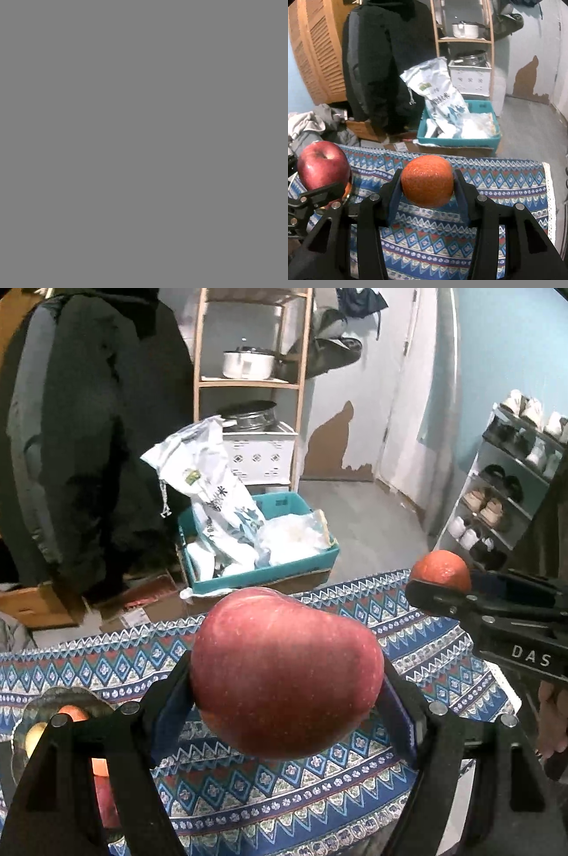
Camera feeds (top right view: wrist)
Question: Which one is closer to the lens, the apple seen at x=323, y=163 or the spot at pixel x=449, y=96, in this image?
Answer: the apple seen at x=323, y=163

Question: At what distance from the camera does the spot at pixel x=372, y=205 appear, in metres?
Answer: 0.068 metres

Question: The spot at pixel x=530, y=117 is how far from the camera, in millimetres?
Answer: 1041 millimetres

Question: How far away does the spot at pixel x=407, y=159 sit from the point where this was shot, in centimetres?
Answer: 44.0 centimetres

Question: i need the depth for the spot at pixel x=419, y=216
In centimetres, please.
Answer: 32.3 centimetres

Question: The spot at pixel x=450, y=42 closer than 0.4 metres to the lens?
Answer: no

